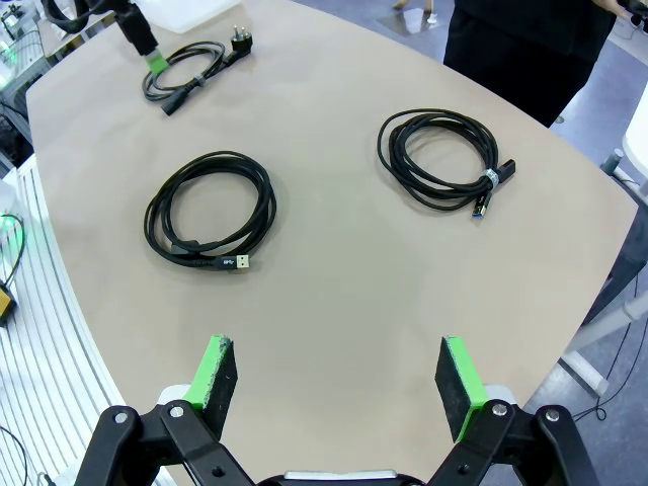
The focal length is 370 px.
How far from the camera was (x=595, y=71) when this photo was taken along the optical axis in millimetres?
1692

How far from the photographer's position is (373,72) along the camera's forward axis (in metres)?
0.489

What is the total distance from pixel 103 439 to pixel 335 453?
251 millimetres

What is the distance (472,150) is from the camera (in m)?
0.406

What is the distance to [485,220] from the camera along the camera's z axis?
1.187 ft

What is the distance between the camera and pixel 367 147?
1.388 ft

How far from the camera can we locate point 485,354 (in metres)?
0.302

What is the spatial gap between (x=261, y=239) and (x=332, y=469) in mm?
234

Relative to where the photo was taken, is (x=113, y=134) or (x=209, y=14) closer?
(x=113, y=134)

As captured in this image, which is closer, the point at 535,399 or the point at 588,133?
the point at 535,399

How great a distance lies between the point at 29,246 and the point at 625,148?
113.8 cm

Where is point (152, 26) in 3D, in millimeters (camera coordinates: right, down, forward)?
(-411, -536, 686)

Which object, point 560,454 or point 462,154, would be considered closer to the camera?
point 560,454

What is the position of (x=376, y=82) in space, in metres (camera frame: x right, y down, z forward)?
(0.072, -0.240, 0.477)

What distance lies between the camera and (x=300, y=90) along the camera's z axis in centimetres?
48.6

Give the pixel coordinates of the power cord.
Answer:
(182, 71)

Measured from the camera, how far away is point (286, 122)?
0.458 meters

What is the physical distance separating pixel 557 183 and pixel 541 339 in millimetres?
195
